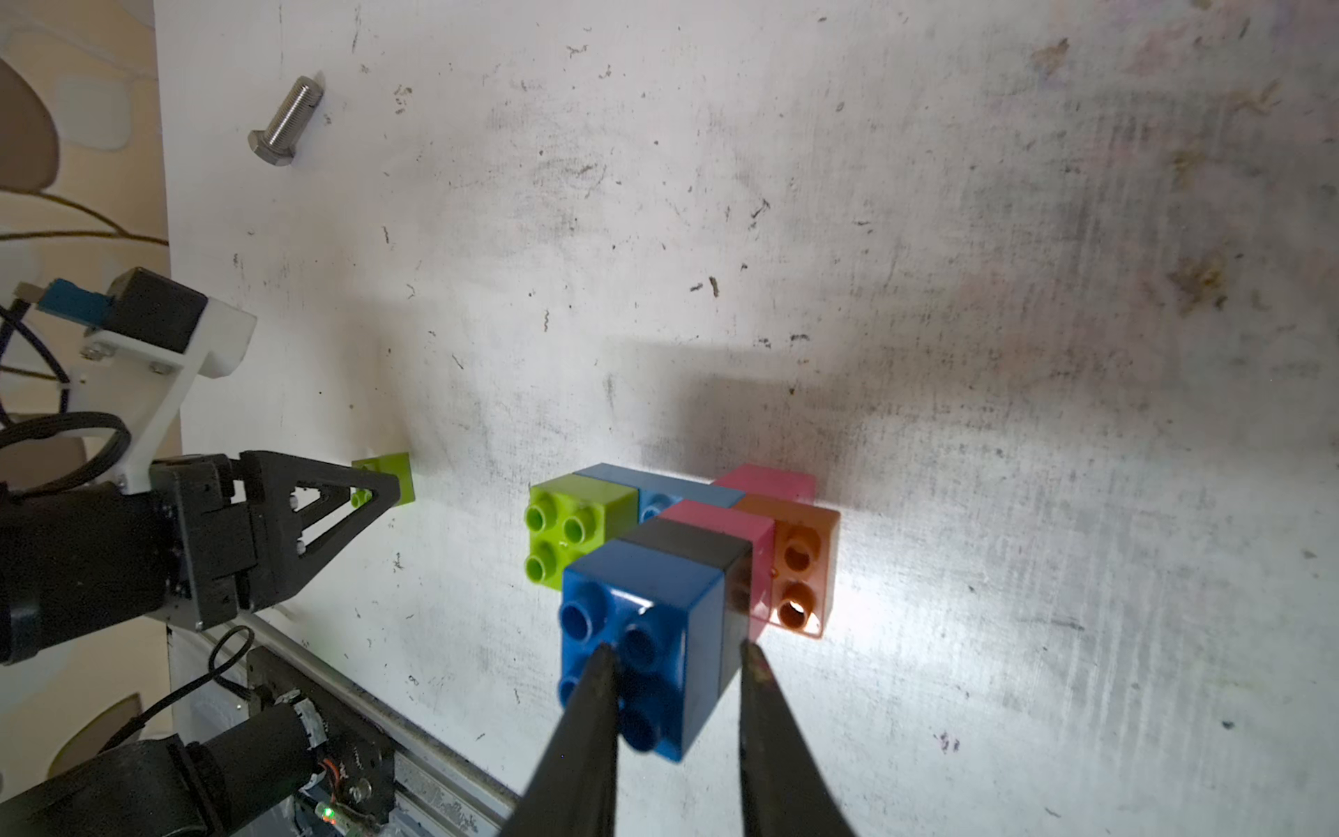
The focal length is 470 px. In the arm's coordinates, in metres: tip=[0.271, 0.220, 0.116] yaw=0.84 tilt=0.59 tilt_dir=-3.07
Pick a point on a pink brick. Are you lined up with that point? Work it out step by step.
Pink brick: at (783, 480)
Going straight down, the gripper lands at: (684, 674)
Gap right in the image ≈ -0.005 m (measured parallel to the ground, though from here the point appears right of the landing spot)
Gap up in the image ≈ 0.019 m
Image right, in the arm's axes = (cos(yaw), sin(yaw)) = (cos(0.84), sin(0.84)) = (0.667, 0.745)
Image up, in the arm's axes = (-sin(yaw), cos(yaw)) = (-0.745, 0.667)
Move = gap right × image right + gap up × image up = -0.005 × (0.667, 0.745) + 0.019 × (-0.745, 0.667) = (-0.017, 0.009) m
Goal = tip + move = (0.271, 0.220) + (-0.017, 0.009) = (0.254, 0.229) m
Distance to move = √((-0.017)² + 0.009²) = 0.019 m
Lined up (within 0.02 m)? 0.019 < 0.02, so yes
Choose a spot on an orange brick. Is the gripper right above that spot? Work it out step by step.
Orange brick: at (806, 524)
Going straight down, the gripper lands at: (684, 674)
Gap right in the image ≈ 0.011 m
Gap up in the image ≈ 0.013 m
Image right, in the arm's axes = (cos(yaw), sin(yaw)) = (cos(0.84), sin(0.84)) = (0.667, 0.745)
Image up, in the arm's axes = (-sin(yaw), cos(yaw)) = (-0.745, 0.667)
Move = gap right × image right + gap up × image up = 0.011 × (0.667, 0.745) + 0.013 × (-0.745, 0.667) = (-0.002, 0.017) m
Goal = tip + move = (0.271, 0.220) + (-0.002, 0.017) = (0.269, 0.237) m
Distance to move = √((-0.002)² + 0.017²) = 0.017 m
Lined up (within 0.02 m)? 0.017 < 0.02, so yes
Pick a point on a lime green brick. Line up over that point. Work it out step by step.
Lime green brick: at (579, 513)
Going straight down, the gripper lands at: (684, 674)
Gap right in the image ≈ -0.062 m
Gap up in the image ≈ 0.013 m
Image right, in the arm's axes = (cos(yaw), sin(yaw)) = (cos(0.84), sin(0.84)) = (0.667, 0.745)
Image up, in the arm's axes = (-sin(yaw), cos(yaw)) = (-0.745, 0.667)
Move = gap right × image right + gap up × image up = -0.062 × (0.667, 0.745) + 0.013 × (-0.745, 0.667) = (-0.051, -0.038) m
Goal = tip + move = (0.271, 0.220) + (-0.051, -0.038) = (0.220, 0.182) m
Distance to move = √((-0.051)² + (-0.038)²) = 0.064 m
Lined up already (within 0.02 m)? 0.064 ≥ 0.02, so no
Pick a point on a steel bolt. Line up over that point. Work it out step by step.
Steel bolt: at (276, 141)
Going straight down, the gripper lands at: (684, 674)
Gap right in the image ≈ -0.373 m
Gap up in the image ≈ 0.212 m
Image right, in the arm's axes = (cos(yaw), sin(yaw)) = (cos(0.84), sin(0.84)) = (0.667, 0.745)
Image up, in the arm's axes = (-sin(yaw), cos(yaw)) = (-0.745, 0.667)
Move = gap right × image right + gap up × image up = -0.373 × (0.667, 0.745) + 0.212 × (-0.745, 0.667) = (-0.407, -0.136) m
Goal = tip + move = (0.271, 0.220) + (-0.407, -0.136) = (-0.136, 0.084) m
Distance to move = √((-0.407)² + (-0.136)²) = 0.429 m
Lined up already (within 0.02 m)? 0.429 ≥ 0.02, so no
